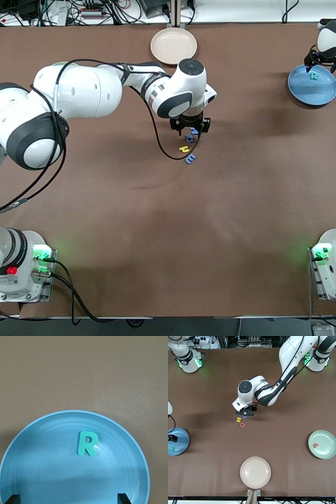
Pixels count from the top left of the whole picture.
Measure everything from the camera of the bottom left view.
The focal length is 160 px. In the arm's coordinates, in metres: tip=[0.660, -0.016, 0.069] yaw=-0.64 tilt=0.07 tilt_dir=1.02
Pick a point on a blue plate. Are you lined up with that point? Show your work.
Blue plate: at (29, 469)
Where the gripper would land: (72, 476)
Error right in the picture ≈ -0.060 m
Error up in the picture ≈ 0.010 m
Picture right, in the arm's axes = (cos(yaw), sin(yaw)) = (cos(-0.64), sin(-0.64)) = (0.802, -0.597)
Picture up, in the arm's axes = (-sin(yaw), cos(yaw)) = (0.597, 0.802)
Move = error right × picture right + error up × picture up = -0.060 × (0.802, -0.597) + 0.010 × (0.597, 0.802) = (-0.042, 0.044) m
Goal = tip + move = (0.660, -0.016) + (-0.042, 0.044) = (0.618, 0.028) m
Length of the move = √((-0.042)² + 0.044²) = 0.061 m
Lined up (within 0.02 m)? 0.061 ≥ 0.02, so no
